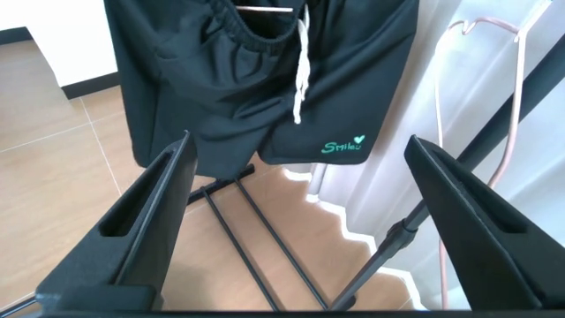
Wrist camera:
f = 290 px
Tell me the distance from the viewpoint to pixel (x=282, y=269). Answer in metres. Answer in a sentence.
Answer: From the lens, pixel (x=282, y=269) is about 1.215 metres away.
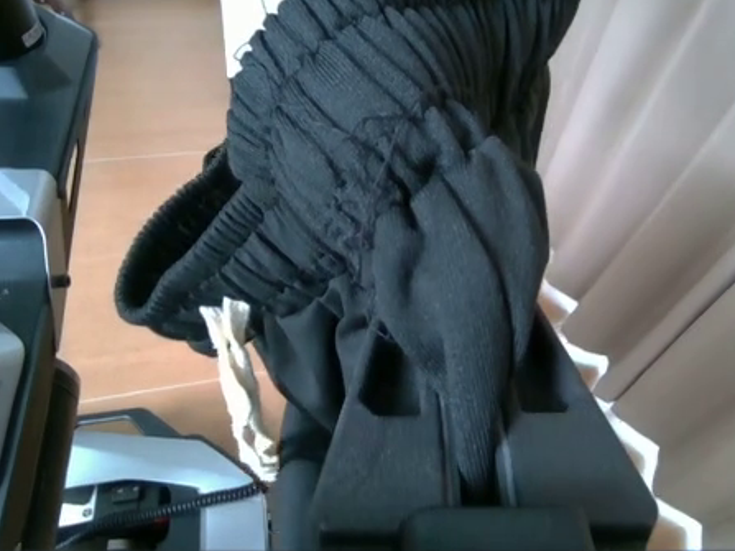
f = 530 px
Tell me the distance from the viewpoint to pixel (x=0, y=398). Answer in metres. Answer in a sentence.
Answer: From the lens, pixel (x=0, y=398) is about 0.340 metres away.
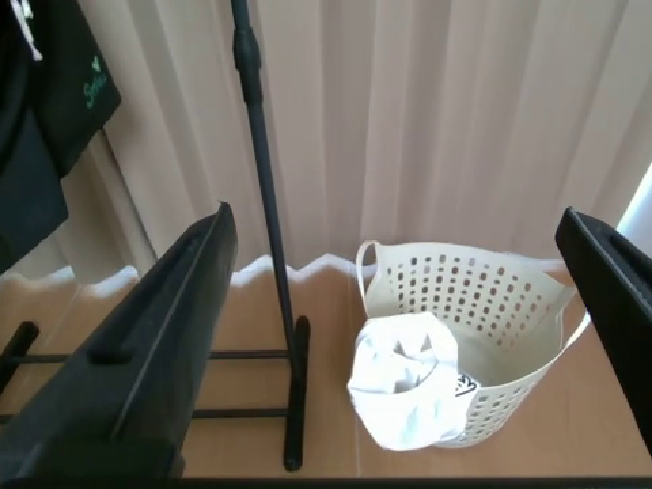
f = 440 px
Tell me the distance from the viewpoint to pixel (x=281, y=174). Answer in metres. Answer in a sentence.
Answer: From the lens, pixel (x=281, y=174) is about 1.179 metres away.
